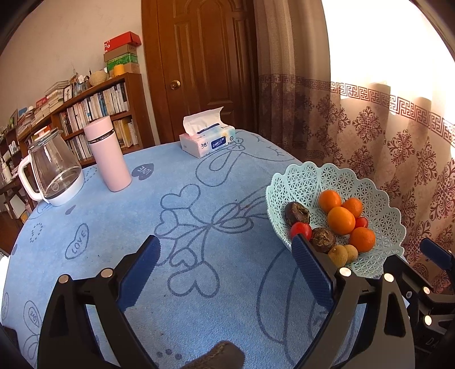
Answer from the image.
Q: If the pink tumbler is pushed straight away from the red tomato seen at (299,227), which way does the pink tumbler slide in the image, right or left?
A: Left.
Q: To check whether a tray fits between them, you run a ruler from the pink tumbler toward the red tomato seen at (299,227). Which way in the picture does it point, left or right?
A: Right.
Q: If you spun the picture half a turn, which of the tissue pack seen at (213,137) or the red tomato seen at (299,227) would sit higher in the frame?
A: The red tomato.
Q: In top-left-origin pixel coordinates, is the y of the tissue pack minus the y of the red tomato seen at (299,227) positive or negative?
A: Negative.
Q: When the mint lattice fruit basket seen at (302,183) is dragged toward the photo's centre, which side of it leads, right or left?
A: Left.
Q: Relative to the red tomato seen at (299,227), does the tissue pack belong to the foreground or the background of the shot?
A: The background.
